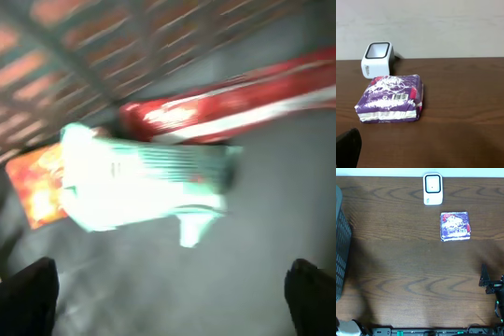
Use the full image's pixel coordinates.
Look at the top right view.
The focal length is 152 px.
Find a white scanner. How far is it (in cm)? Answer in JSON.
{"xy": [377, 59], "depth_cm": 47.3}
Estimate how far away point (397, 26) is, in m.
0.561
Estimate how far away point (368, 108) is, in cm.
30.0
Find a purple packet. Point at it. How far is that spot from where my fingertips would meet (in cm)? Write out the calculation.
Where the fingertips would meet: pixel (432, 138), depth ≈ 9.5 cm
Purple packet: pixel (390, 99), depth ≈ 30.5 cm
Forward = object depth - fingertip depth = 30.5 - 9.5 = 21.0 cm
Right of the fingertips ≈ -8.6 cm
Down from the fingertips ≈ -0.3 cm
Total distance = sqrt(forward^2 + right^2 + down^2) = sqrt(21.0^2 + (-8.6)^2 + (-0.3)^2) = 22.7 cm
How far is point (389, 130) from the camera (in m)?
0.312
